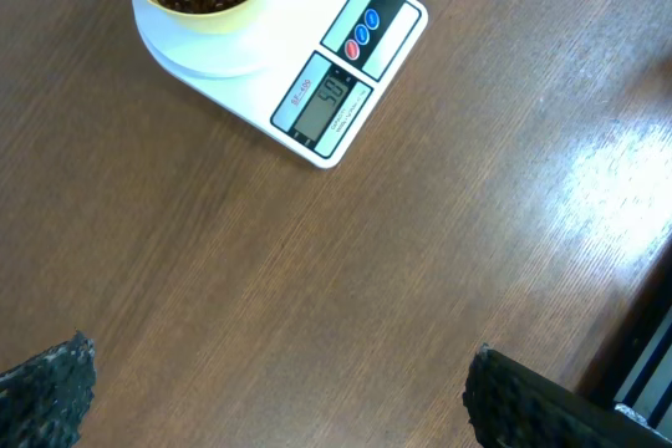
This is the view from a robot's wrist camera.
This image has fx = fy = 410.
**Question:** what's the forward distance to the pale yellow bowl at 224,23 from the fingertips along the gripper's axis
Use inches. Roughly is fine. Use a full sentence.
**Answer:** Counting only the direction the gripper points, the pale yellow bowl at 224,23 is ahead of the jaw tips by 9in.

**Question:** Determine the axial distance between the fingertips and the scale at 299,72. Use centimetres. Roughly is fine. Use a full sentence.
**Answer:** The forward offset of the scale at 299,72 from the gripper's fingertips along the gripper's axis is 26cm.

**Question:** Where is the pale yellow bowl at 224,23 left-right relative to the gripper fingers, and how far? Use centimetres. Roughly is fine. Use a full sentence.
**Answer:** For the fingers to line up with the pale yellow bowl at 224,23, the hand should shift 4cm to the left.

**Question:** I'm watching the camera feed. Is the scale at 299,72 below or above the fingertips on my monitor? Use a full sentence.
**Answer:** The scale at 299,72 appears above the fingertips in the photo.

